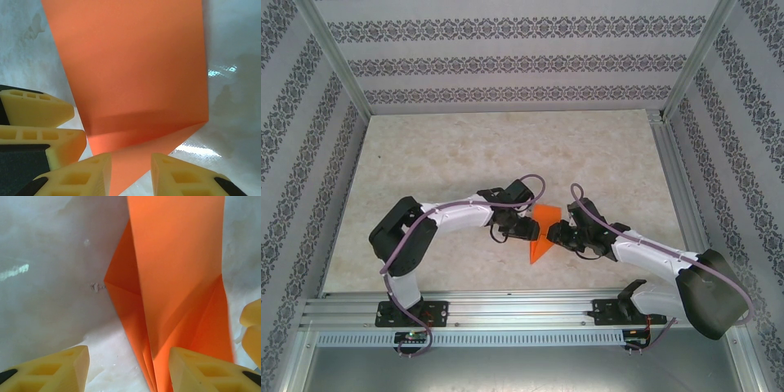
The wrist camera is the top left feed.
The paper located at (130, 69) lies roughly 6.2 cm from the fingertips.
